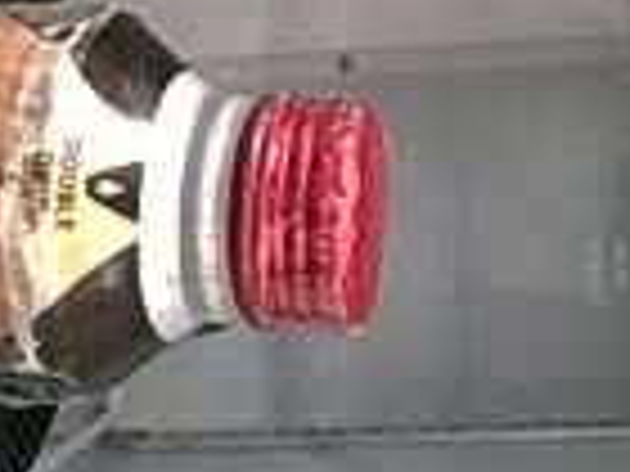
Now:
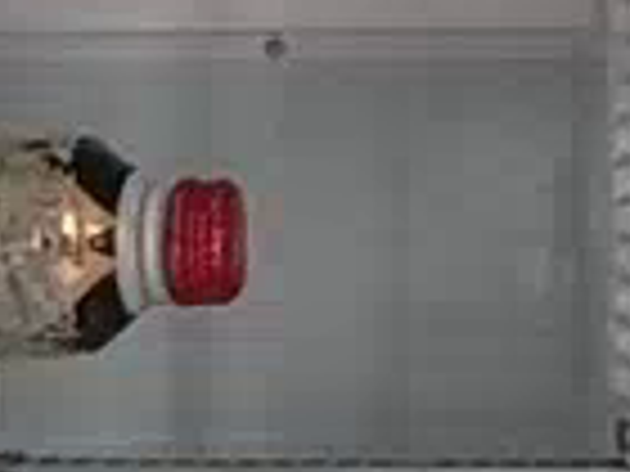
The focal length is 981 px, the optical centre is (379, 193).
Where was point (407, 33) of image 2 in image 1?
[466, 47]
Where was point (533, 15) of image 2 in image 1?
[578, 25]
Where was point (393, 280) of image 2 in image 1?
[464, 268]
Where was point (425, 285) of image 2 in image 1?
[492, 270]
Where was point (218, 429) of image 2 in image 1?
[314, 405]
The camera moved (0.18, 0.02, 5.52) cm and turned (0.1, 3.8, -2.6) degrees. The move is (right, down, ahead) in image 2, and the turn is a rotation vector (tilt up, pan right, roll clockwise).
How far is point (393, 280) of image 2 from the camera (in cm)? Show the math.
In image 1: (464, 268)
Lens distortion: small
Without the rotation = (464, 268) rotated by (-0.1, -3.8, 2.6) degrees = (395, 272)
Parallax in y = 272 − 280 = -8 px, too small to triangulate
Depth by eye ≈ 44.0 cm
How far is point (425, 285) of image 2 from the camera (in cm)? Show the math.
In image 1: (492, 270)
Lens distortion: small
Without the rotation = (492, 270) rotated by (-0.1, -3.8, 2.6) degrees = (423, 275)
Parallax in y = 275 − 285 = -10 px
Pixels from centre = 275 − 193 = 82 px
Depth = (focal length × move down − pixels from centre × move ahead) ÷ parallax = (981 × 0.02 − 82 × 5.52) ÷ (-10) = (19.62 − 452.64) ÷ (-10) = -433.02 ÷ (-10) = 43.3 cm
